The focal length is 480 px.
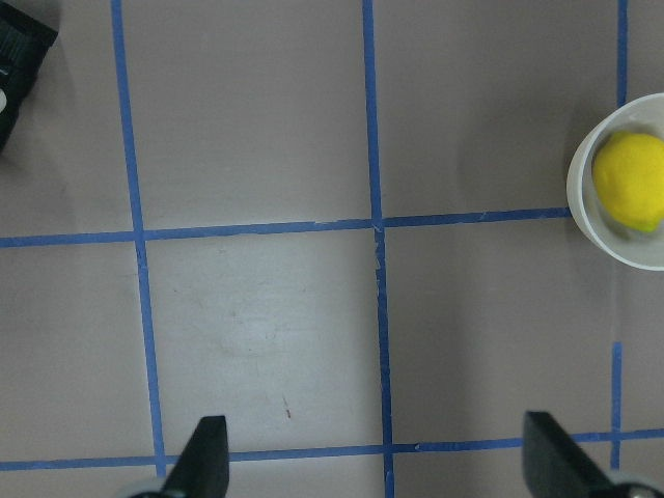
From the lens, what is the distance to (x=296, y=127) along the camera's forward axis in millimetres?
470

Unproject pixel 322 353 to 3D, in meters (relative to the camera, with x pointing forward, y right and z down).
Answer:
(0.496, -0.015, 0.109)

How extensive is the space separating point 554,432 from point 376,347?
0.371 meters

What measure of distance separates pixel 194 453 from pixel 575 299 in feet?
1.518

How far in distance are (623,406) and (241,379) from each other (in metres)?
0.402

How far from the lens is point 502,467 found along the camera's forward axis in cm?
51.1

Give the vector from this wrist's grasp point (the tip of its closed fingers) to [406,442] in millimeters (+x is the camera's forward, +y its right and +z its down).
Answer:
(347, 62, 147)

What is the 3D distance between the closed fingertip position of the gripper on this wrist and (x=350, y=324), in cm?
33.3

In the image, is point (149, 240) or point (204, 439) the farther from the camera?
point (149, 240)

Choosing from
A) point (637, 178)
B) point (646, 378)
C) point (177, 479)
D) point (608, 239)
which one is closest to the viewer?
point (177, 479)

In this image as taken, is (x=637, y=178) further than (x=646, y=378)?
No

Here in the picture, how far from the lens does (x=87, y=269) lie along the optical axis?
48.6 centimetres

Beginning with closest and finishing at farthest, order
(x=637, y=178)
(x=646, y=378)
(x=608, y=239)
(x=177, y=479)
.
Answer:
1. (x=177, y=479)
2. (x=637, y=178)
3. (x=608, y=239)
4. (x=646, y=378)

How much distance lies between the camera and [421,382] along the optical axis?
0.499m

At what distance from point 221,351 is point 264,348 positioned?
0.145 feet

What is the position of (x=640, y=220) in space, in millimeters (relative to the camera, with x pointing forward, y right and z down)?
(436, 277, -25)

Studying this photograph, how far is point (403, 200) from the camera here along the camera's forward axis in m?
0.478

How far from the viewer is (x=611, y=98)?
1.532 ft

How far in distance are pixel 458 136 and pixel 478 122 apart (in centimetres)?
2.4

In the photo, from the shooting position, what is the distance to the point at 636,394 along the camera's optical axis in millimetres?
502

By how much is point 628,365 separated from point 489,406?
0.150 m

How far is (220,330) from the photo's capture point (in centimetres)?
49.3

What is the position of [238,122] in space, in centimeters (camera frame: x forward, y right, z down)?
(46.9, -9.6, -12.2)

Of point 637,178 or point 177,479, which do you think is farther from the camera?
point 637,178

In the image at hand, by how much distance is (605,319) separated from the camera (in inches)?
19.38

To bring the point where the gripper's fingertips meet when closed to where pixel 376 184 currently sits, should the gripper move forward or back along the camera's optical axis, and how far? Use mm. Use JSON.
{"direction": "forward", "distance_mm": 315}

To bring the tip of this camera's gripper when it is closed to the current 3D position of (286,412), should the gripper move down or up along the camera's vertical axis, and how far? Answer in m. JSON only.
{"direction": "down", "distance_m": 0.114}
